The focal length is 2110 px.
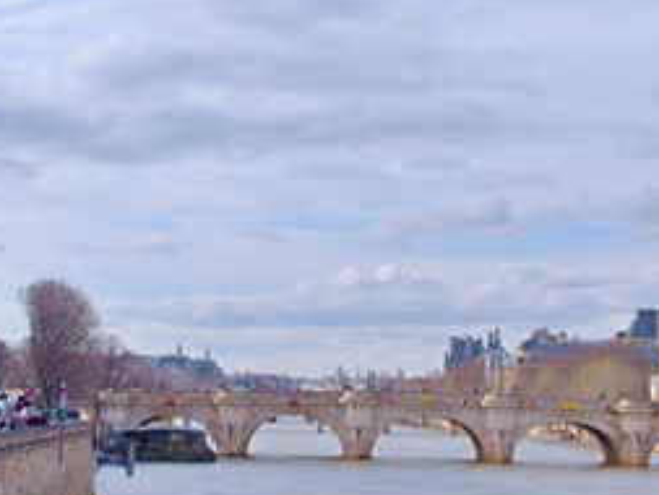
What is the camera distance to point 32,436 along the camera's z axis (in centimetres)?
5773

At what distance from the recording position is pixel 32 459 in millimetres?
57137

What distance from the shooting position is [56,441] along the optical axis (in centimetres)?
6367

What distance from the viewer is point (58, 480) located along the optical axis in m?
64.5

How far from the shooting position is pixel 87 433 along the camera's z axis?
251 ft
